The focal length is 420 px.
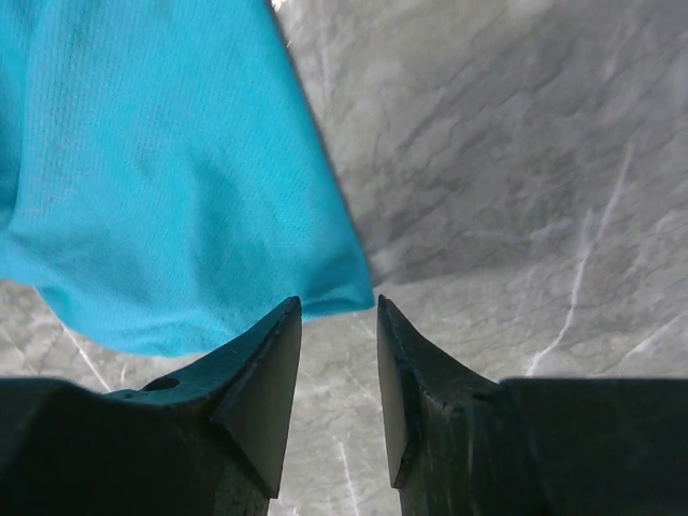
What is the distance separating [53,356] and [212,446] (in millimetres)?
214

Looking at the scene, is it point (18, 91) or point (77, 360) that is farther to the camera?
point (77, 360)

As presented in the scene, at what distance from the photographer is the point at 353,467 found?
0.240 m

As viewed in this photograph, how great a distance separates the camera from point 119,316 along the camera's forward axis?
161mm

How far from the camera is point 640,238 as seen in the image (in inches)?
5.30

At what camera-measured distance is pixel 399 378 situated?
8.2 cm

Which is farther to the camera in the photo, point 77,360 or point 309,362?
point 77,360

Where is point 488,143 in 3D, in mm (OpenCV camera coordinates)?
(40, -33, 125)

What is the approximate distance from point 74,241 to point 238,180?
0.230ft

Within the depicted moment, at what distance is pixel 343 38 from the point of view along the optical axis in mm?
115

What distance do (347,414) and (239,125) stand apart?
0.487 ft

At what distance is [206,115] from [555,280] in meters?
0.129

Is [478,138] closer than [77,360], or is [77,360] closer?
[478,138]

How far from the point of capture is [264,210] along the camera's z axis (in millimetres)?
146

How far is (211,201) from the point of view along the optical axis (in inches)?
5.71

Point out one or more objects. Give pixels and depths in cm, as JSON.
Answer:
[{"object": "teal hem", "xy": [342, 302], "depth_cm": 16.2}]

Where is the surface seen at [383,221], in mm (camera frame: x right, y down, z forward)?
(11, -12, 146)

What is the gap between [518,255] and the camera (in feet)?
0.476
